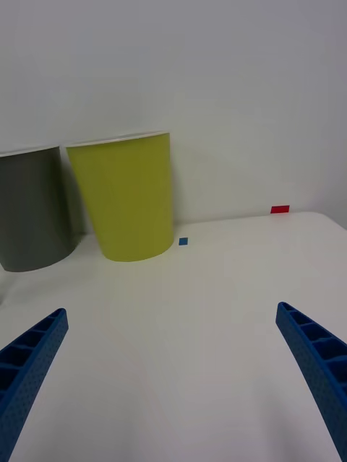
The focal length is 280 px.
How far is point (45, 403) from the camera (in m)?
0.287
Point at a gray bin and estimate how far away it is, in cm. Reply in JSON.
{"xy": [34, 215], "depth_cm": 53.0}
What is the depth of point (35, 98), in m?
0.584
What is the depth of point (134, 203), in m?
0.507
